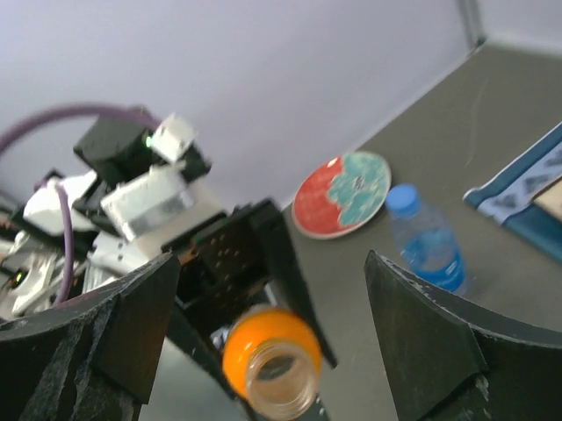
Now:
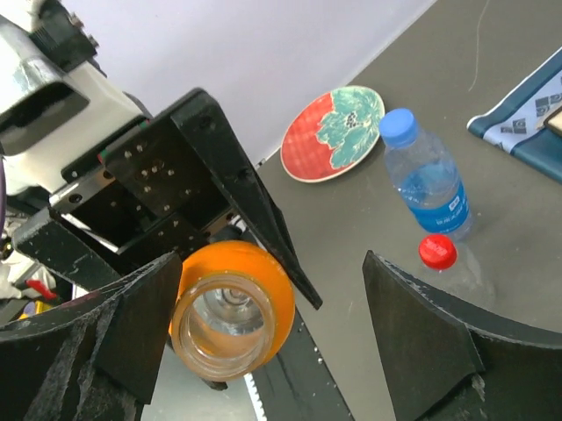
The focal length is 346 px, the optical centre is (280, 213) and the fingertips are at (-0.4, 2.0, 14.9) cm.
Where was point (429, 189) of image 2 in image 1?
[429, 254]
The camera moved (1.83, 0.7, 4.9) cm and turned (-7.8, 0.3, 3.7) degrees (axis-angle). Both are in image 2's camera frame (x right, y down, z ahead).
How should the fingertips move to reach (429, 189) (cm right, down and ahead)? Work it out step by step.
Same point in image 1: (429, 254)
Lens distortion: small
With the camera's turn undone = (429, 254) rotated by (7.8, -0.3, -3.7) degrees = (427, 197)
Parallax in y = 197 − 189 = 8 px, too small to triangulate
Depth ≈ 34.8 cm
Right of the camera = (x − centre x) × depth ÷ focal length = (429 − 280) × 34.8 ÷ 346 = 15.0 cm
Down from the camera = (y − centre y) × depth ÷ focal length = (189 − 213) × 34.8 ÷ 346 = -2.4 cm
Offset = (right, down, depth) − fingertips = (15.0, -2.4, 34.8) − (-0.4, 2.0, 14.9) = (15.4, -4.4, 19.9) cm
Between the fingers? no
